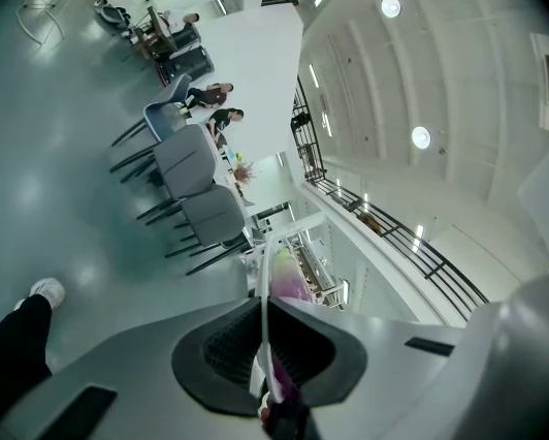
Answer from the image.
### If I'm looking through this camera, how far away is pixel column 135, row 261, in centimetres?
about 87.3 centimetres

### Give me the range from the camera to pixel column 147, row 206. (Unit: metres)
about 1.198 metres

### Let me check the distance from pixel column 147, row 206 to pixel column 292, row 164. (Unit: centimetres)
about 556.2 centimetres

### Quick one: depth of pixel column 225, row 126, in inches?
about 104.4 inches

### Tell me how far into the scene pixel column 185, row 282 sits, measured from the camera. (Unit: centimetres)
about 137.0 centimetres

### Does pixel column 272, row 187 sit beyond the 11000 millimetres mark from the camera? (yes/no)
no

